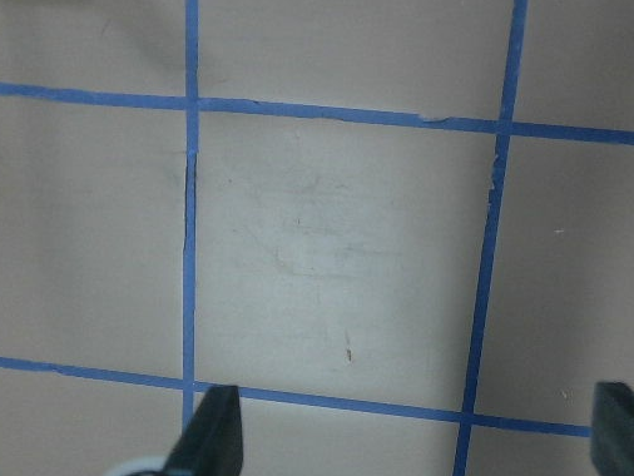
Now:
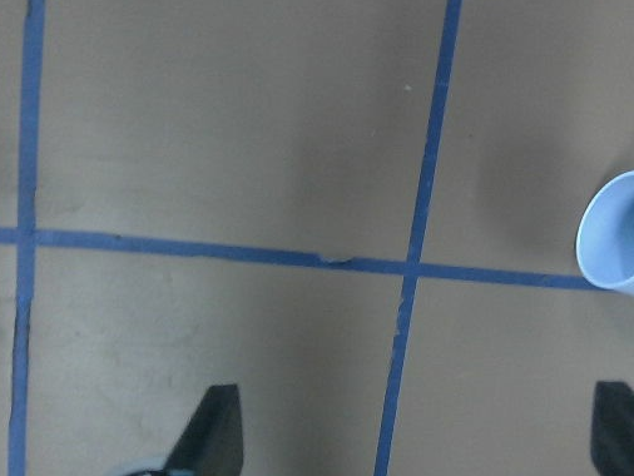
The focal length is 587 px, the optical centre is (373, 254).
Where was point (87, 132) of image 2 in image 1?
[233, 16]
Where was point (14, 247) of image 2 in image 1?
[184, 111]
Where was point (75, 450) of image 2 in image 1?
[229, 276]
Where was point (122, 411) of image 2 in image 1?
[262, 247]
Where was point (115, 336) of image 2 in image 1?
[256, 184]
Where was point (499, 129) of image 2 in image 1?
out of view
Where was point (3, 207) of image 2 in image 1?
[176, 81]
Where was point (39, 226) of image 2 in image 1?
[201, 94]
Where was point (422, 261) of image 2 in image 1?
[514, 120]
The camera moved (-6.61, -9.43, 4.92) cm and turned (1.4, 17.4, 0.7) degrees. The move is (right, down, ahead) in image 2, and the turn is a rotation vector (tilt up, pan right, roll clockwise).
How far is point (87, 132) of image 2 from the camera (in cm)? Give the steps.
Same point in image 1: (233, 16)
Lens distortion: small
With the camera's turn undone = (233, 16) rotated by (-1.4, -17.4, -0.7) degrees = (22, 6)
Shift in y = 6 - 132 = -126 px
Pixels from centre = 6 - 254 = -248 px
Depth = (focal length * move down - pixels from centre * move ahead) / shift = (587 * (-9.43) - (-248) * 4.92) / (-126) = (-5535.41 - (-1220.16)) / (-126) = -4315.25 / (-126) = 34.2 cm
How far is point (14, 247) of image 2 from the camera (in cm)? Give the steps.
Same point in image 1: (184, 111)
Lens distortion: small
With the camera's turn undone = (184, 111) rotated by (-1.4, -17.4, -0.7) degrees = (-42, 108)
Shift in y = 108 - 247 = -139 px
Pixels from centre = 108 - 254 = -146 px
Depth = (focal length * move down - pixels from centre * move ahead) / shift = (587 * (-9.43) - (-146) * 4.92) / (-139) = (-5535.41 - (-718.32)) / (-139) = -4817.09 / (-139) = 34.7 cm
